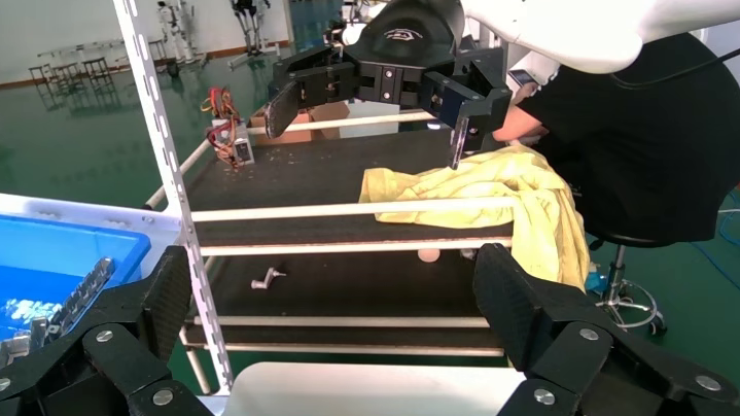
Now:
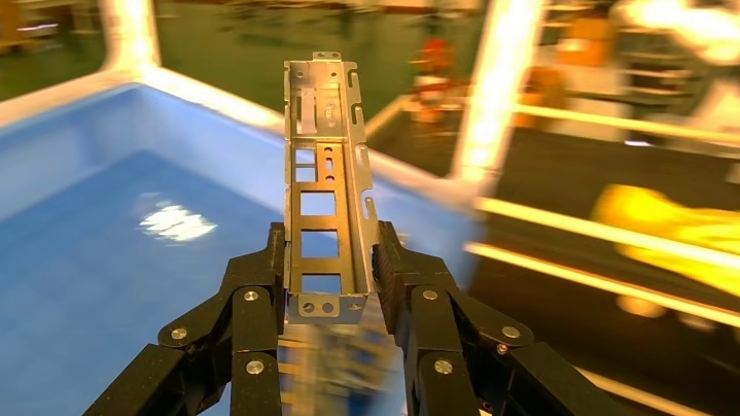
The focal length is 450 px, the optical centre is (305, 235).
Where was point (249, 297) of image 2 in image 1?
on the gripper
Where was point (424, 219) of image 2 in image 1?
[118, 245]
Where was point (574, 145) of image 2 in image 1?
[347, 145]
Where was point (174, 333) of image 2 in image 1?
on the gripper
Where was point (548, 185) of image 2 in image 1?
[325, 183]
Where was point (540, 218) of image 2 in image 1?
[308, 212]
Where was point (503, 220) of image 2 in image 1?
[289, 221]
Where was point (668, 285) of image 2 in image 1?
[407, 234]
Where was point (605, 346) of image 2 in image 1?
[409, 293]
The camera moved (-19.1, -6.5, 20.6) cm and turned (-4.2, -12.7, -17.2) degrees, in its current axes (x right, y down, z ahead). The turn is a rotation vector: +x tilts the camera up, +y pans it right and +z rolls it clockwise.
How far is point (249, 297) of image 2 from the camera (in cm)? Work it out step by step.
Same point in image 1: it moves with the camera, so can't triangulate
Depth by eye: about 11.9 cm
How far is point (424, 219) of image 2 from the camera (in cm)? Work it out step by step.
Same point in image 1: (118, 245)
Lens distortion: small
Corrected for the turn = (118, 245) rotated by (4.2, 12.7, 17.2) degrees = (235, 175)
Shift in x = 235 - 424 = -189 px
Pixels from centre = 235 - 305 = -70 px
Depth = (focal length * move right - pixels from centre * move ahead) / shift = (450 * (-19.1) - (-70) * 20.6) / (-189) = (-8595 - (-1442)) / (-189) = -7153 / (-189) = 37.8 cm
